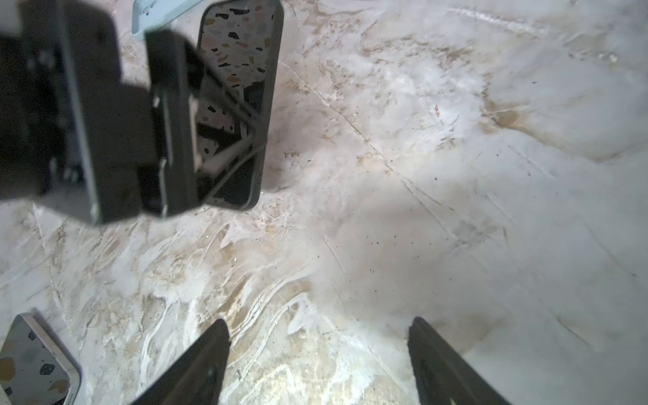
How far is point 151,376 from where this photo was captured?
8.05 inches

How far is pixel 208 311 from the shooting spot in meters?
0.20

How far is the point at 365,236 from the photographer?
166mm

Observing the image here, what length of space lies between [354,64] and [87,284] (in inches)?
14.56

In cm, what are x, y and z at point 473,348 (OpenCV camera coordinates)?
(8.9, 8.0, 13.1)

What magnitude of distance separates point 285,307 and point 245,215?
8.3 centimetres

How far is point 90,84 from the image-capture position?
6.7 centimetres

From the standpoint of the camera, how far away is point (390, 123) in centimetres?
17.9

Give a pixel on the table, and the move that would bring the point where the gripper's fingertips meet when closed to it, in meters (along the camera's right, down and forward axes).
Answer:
[456,176], offset (0.094, -0.066, 0.060)

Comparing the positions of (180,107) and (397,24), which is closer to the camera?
(180,107)

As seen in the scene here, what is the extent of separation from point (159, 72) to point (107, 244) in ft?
0.90

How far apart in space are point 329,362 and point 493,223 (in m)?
0.14

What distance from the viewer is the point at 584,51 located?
0.14 meters

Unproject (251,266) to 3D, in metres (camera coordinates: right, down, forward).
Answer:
(-0.058, 0.052, 0.193)

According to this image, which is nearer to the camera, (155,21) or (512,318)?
(512,318)

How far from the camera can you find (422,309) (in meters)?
0.14

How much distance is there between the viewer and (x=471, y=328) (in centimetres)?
13.3
